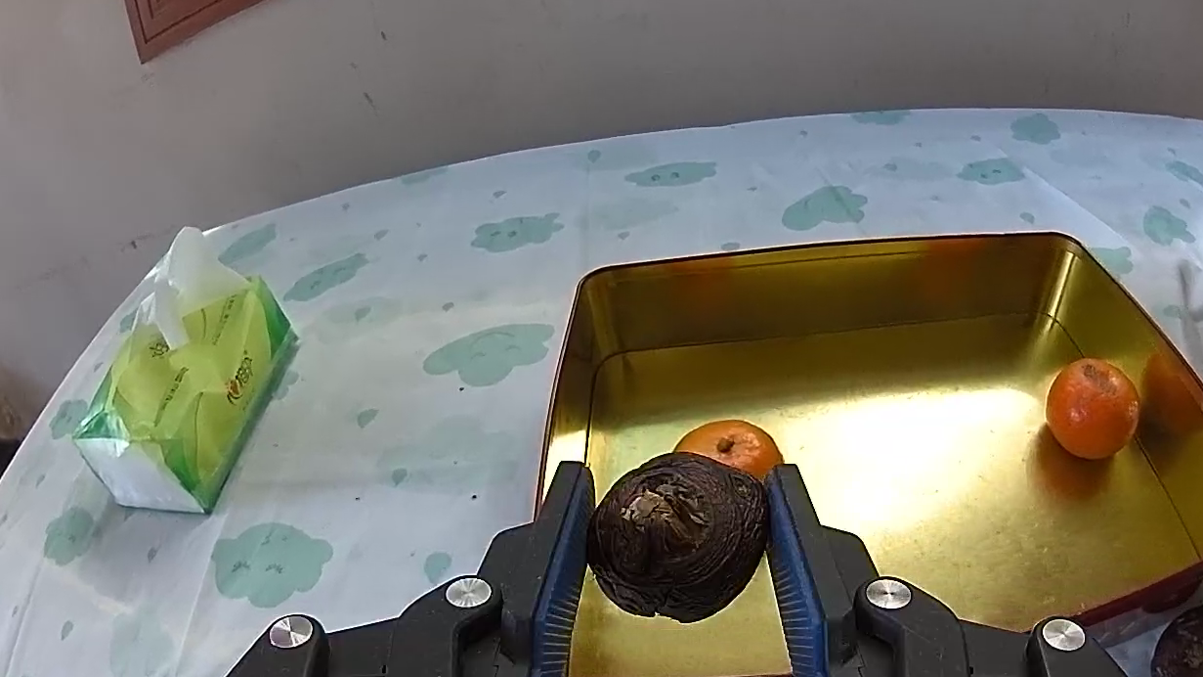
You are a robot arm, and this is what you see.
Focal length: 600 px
the dark wrinkled fruit at (x=673, y=531) is the destination; in depth from the camera, the gold tin tray at (x=830, y=256) goes closer
Which way the gold tin tray at (x=830, y=256) moves to reach the green tissue box at (x=190, y=404), left or right in the image: left.
the on-screen vertical direction for getting the dark wrinkled fruit at (x=673, y=531) to the gold tin tray at (x=830, y=256) is up
To reach the dark wrinkled fruit at (x=673, y=531), the green tissue box at (x=190, y=404) would have to move horizontally in the image, toward the right.
Pushing the dark wrinkled fruit at (x=673, y=531) to the green tissue box at (x=190, y=404) moves it, in depth from the camera, farther
Vertical direction in the photo, the gold tin tray at (x=830, y=256) to the green tissue box at (x=190, y=404): down.
